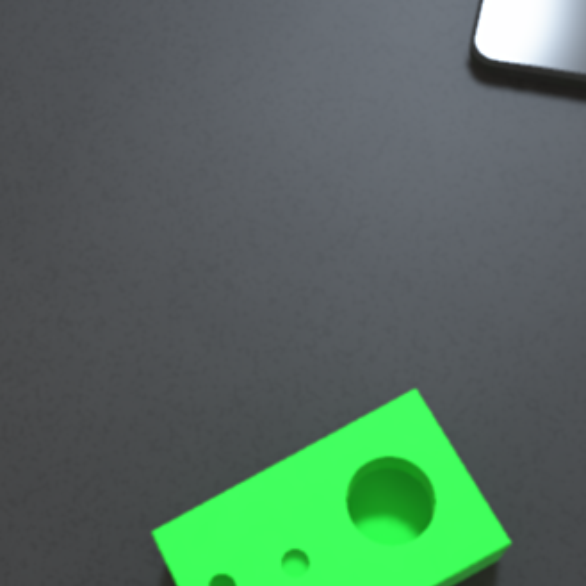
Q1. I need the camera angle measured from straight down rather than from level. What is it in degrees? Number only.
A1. 21

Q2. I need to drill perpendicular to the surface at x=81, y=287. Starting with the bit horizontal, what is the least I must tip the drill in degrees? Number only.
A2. 90

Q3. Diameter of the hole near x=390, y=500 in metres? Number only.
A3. 0.025

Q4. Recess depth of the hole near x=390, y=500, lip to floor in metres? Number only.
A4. 0.017

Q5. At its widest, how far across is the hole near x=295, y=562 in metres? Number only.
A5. 0.008

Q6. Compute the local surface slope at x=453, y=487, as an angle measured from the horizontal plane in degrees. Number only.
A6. 0

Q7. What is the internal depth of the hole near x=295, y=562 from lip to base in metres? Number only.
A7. 0.003

